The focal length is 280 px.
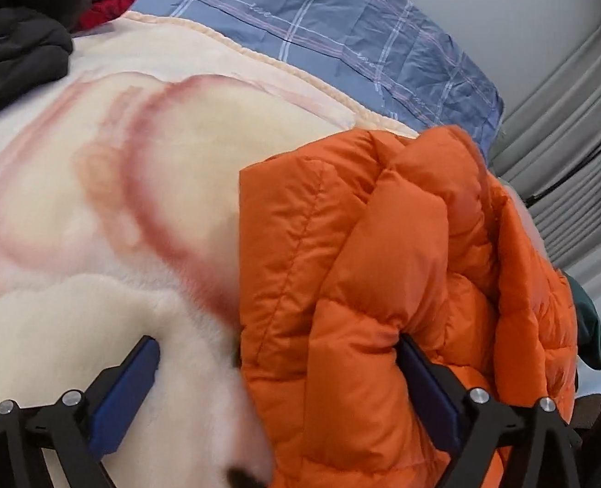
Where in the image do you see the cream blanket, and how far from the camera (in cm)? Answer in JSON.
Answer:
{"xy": [52, 234], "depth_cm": 9.0}

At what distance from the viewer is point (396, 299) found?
8.7 cm

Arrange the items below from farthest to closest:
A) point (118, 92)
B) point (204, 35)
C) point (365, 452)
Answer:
point (204, 35), point (118, 92), point (365, 452)

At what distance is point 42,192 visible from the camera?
0.10 metres

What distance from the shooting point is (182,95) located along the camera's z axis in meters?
0.18

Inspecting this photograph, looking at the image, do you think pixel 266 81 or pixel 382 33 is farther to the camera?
pixel 382 33

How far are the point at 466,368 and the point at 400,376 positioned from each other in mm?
51

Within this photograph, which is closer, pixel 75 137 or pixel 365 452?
pixel 365 452

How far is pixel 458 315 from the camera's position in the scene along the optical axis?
0.12 metres

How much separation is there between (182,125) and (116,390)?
0.522ft

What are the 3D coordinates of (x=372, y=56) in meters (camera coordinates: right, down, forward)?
(0.245, -0.612, 0.763)

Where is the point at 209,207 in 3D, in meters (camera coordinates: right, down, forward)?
(-0.045, -0.019, 0.137)

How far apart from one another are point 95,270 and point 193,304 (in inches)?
1.76

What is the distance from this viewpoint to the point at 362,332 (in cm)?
8.6

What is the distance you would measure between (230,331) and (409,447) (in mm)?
85

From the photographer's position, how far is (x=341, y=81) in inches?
27.34

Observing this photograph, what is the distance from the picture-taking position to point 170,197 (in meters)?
0.13

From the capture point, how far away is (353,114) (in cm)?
47.8
